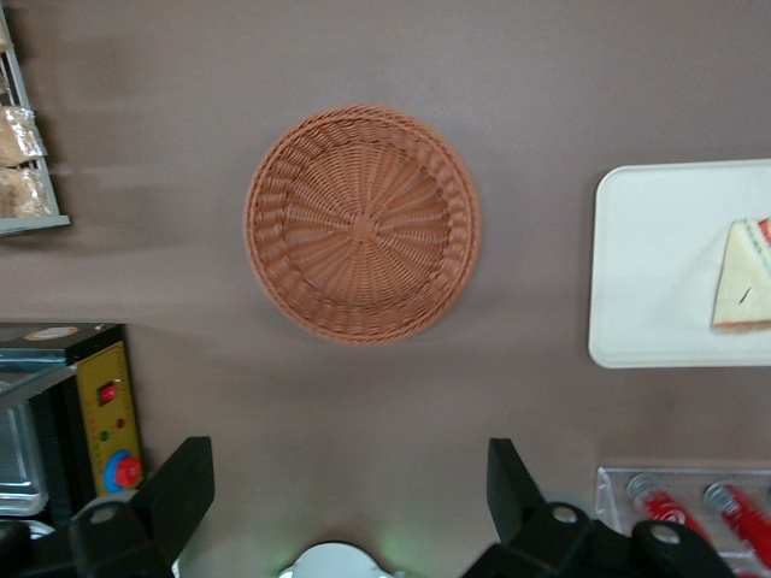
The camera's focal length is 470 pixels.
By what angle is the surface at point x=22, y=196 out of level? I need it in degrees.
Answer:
7 deg.
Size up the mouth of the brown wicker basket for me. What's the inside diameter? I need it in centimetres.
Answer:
27.4 centimetres.
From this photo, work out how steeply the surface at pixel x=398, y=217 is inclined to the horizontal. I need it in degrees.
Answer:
1 deg.
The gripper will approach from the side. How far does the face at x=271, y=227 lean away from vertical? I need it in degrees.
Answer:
36 deg.
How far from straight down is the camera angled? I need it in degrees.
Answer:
13 deg.
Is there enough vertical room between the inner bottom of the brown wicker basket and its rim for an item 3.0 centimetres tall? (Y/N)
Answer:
Y.
